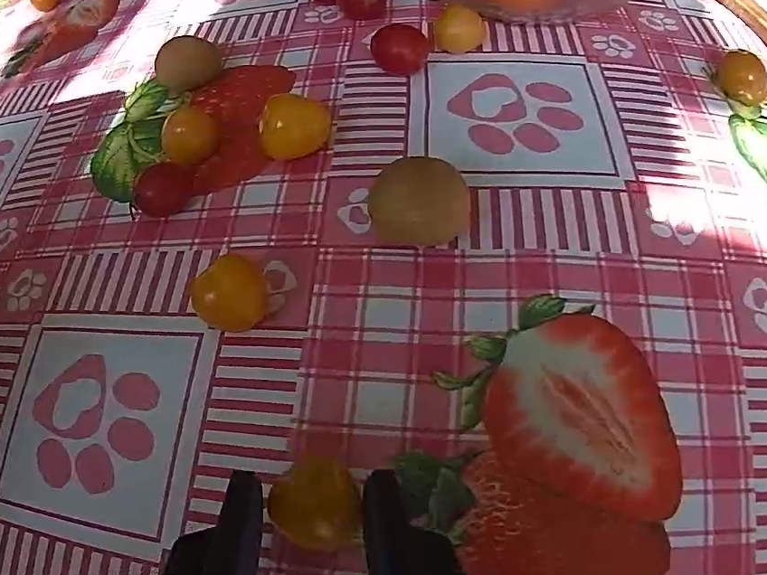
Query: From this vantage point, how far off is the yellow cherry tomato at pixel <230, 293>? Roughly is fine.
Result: About 0.15 metres.
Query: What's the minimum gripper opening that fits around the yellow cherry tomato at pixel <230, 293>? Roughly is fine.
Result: About 0.02 metres.
